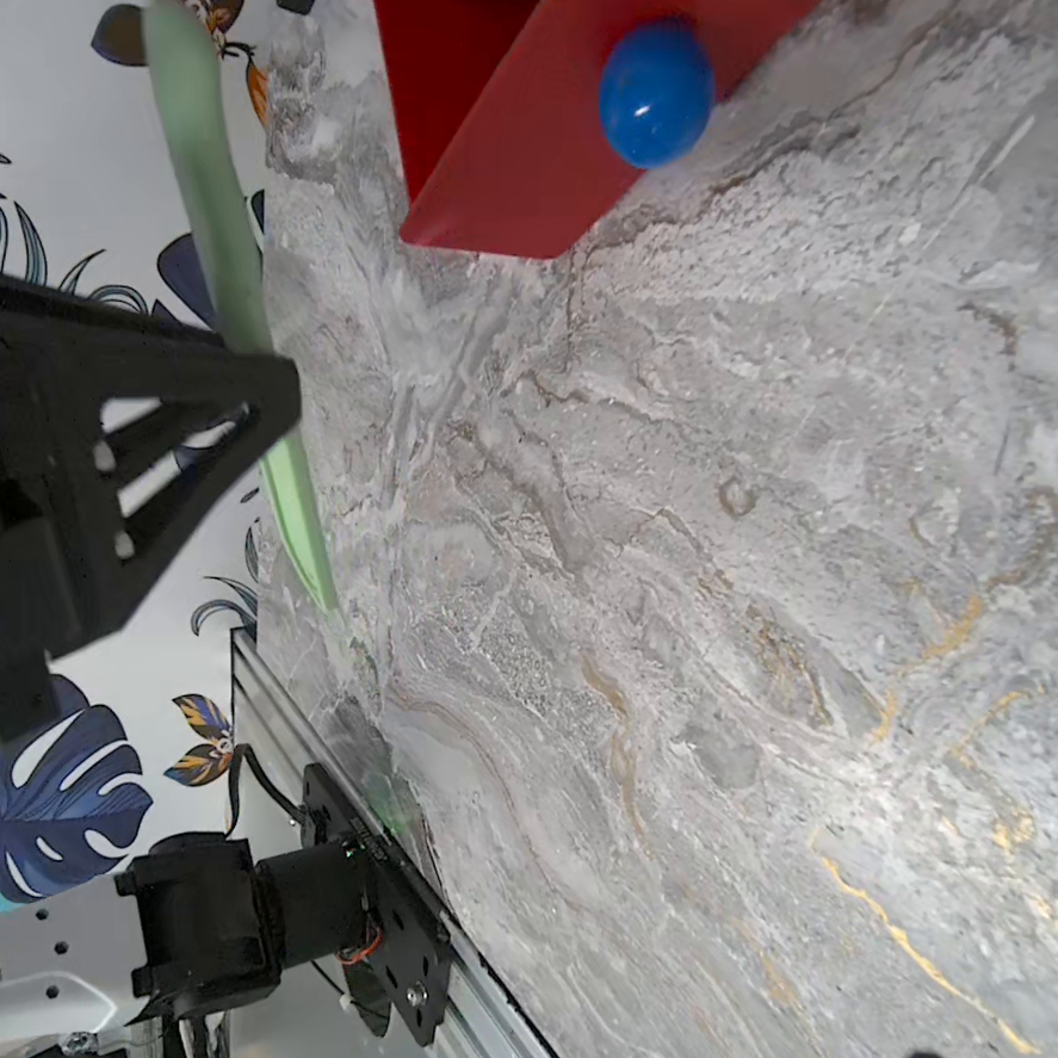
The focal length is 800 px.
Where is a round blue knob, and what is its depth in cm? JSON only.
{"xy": [655, 100], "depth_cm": 20.6}
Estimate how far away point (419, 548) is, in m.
0.423
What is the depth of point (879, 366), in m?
0.206
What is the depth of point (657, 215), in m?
0.265
